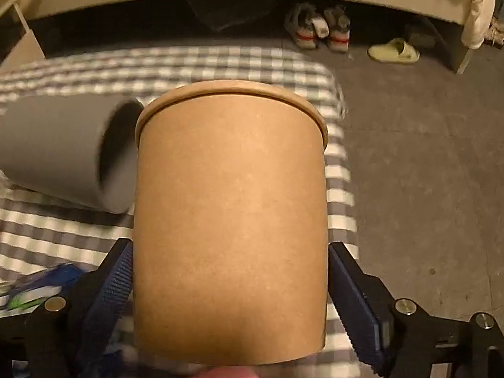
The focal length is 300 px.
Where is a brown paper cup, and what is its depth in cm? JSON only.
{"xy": [229, 221], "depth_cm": 8.5}
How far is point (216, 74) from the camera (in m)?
0.259
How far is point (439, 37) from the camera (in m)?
1.089
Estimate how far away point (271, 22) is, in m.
1.203
